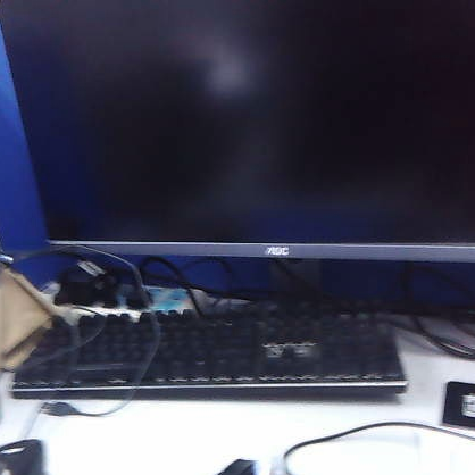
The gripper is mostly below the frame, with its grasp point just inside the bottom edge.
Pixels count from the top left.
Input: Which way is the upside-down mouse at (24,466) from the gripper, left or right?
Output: left
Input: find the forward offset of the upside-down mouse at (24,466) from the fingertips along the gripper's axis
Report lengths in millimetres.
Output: 225 mm
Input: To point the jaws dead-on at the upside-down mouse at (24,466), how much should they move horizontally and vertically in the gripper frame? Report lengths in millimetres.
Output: 131 mm left, then 291 mm down
